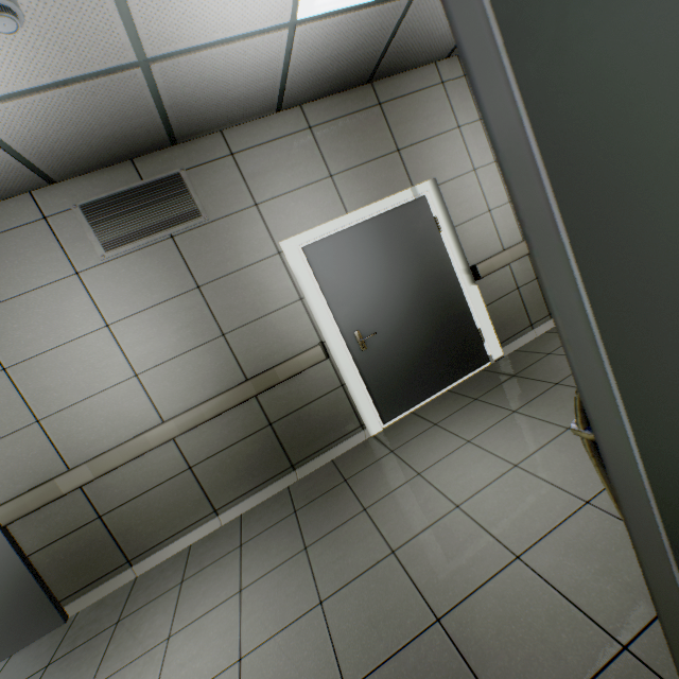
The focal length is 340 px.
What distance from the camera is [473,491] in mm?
2250

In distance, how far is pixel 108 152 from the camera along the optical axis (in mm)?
2682

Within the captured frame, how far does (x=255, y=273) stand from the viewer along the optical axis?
324 cm

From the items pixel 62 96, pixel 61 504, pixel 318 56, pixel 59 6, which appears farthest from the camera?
pixel 61 504

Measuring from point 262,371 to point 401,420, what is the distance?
1.56 metres

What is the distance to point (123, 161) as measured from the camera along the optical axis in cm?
291

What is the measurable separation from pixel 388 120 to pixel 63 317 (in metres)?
3.60

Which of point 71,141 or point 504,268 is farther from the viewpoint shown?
point 504,268

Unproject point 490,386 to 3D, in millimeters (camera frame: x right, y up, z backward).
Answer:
(1553, -485, -3488)

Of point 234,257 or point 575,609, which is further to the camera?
point 234,257

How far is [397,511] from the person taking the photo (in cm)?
238

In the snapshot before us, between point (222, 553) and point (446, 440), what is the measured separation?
210 centimetres

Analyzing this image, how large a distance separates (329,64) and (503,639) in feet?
12.9

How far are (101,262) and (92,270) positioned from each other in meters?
0.09

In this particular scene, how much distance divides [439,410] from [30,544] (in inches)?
150

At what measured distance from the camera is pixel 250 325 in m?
3.25

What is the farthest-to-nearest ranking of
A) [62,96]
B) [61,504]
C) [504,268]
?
1. [504,268]
2. [61,504]
3. [62,96]

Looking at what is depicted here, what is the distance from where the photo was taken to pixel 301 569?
2.27m

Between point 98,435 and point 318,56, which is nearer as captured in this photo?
point 318,56

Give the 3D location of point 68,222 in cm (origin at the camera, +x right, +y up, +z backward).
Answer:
(-225, 97, -282)

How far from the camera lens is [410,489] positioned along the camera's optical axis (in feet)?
8.35

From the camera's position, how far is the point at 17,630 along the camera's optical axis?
9.06 feet

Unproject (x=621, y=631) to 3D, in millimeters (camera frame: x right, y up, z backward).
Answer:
(1059, -1099, -1276)
